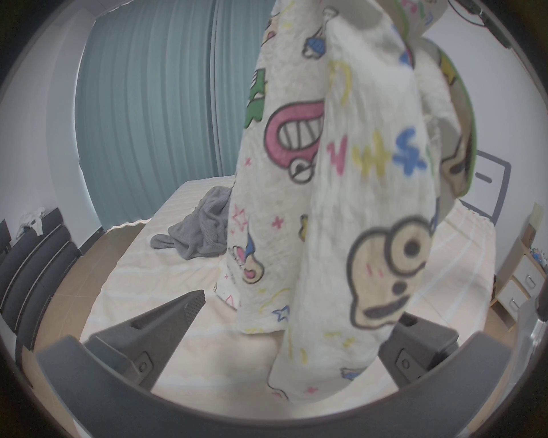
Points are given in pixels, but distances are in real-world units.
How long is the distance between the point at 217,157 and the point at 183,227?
1.211 metres

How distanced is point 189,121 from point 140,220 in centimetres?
123.7

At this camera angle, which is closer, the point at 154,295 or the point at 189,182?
the point at 154,295

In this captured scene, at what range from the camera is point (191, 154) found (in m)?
1.246

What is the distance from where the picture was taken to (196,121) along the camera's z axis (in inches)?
43.73

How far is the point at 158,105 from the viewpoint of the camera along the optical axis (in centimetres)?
91.5

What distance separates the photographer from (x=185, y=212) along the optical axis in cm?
55.7

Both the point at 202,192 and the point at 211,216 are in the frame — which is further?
the point at 202,192

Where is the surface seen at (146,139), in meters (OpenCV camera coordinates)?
(-1.208, -0.757, 1.025)

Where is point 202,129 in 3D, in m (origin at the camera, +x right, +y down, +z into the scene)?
(-0.661, -0.834, 1.162)

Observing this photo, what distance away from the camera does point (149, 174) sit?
3.904ft

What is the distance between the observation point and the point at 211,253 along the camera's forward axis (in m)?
0.324

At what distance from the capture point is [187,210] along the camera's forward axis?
1.893 feet

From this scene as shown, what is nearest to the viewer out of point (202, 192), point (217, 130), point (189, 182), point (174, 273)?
point (174, 273)

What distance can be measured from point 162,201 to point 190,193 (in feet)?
3.030

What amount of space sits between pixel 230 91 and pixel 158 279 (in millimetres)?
1552

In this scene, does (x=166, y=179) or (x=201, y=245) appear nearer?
(x=201, y=245)

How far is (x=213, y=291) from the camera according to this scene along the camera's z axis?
24.4 centimetres

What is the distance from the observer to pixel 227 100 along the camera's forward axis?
1103mm

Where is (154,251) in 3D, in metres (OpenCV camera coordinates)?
(-0.335, 0.090, 0.341)

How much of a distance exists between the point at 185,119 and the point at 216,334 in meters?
1.584

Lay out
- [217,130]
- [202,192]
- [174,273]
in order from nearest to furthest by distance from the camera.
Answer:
[174,273]
[202,192]
[217,130]

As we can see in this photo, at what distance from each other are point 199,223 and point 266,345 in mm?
271
